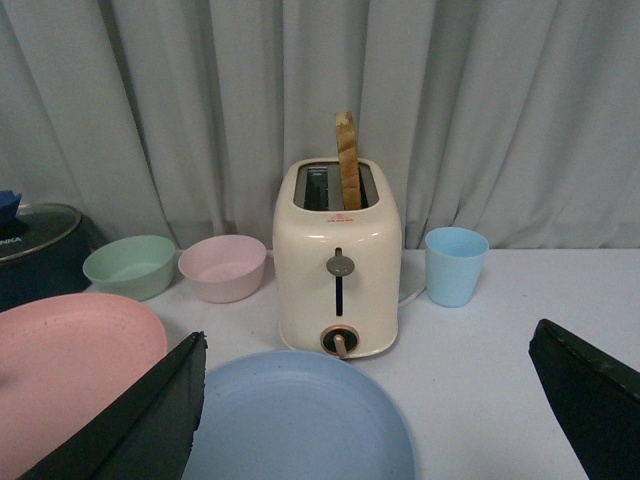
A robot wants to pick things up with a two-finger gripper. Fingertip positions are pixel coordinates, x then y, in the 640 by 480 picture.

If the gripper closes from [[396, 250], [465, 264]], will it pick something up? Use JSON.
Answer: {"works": false, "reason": "blocked"}

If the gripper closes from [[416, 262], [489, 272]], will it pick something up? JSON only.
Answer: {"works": true}

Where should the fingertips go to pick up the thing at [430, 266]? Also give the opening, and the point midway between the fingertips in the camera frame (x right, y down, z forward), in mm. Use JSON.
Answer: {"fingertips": [[416, 253], [491, 267]], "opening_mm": 90, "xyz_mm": [166, 20, 498]}

